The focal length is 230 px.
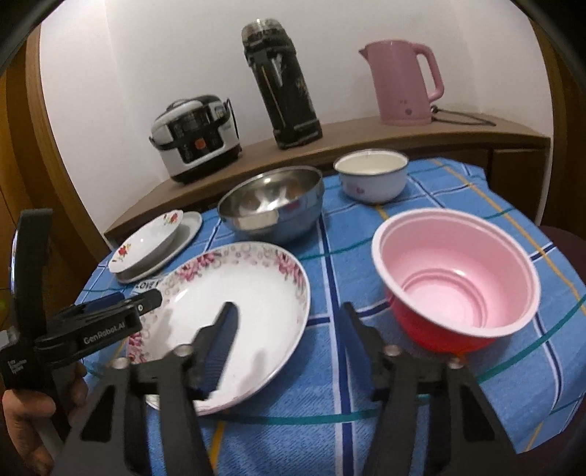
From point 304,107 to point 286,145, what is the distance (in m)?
0.099

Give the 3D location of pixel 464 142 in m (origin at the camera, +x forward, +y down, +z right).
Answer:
(0.325, -0.231, 0.384)

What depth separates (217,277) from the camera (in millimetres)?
230

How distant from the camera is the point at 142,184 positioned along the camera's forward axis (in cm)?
71.0

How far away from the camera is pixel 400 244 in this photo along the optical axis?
14.6 centimetres

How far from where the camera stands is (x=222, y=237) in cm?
31.3

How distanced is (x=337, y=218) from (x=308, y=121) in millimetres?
303

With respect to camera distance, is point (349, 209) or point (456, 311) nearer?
point (456, 311)

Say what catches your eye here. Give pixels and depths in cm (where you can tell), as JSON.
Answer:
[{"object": "steel bowl", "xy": [271, 204]}, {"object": "small white enamel bowl", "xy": [372, 175], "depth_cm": 23.4}]

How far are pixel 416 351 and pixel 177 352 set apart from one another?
13.5cm

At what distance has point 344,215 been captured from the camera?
0.267 meters

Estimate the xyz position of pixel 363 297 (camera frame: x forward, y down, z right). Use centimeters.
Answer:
(16.8, 3.7, 6.2)

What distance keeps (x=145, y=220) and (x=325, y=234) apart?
463 mm

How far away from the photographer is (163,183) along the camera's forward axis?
0.768 meters

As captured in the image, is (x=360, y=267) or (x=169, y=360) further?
(x=360, y=267)

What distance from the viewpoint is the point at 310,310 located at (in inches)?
6.92

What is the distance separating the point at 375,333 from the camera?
8.5 centimetres
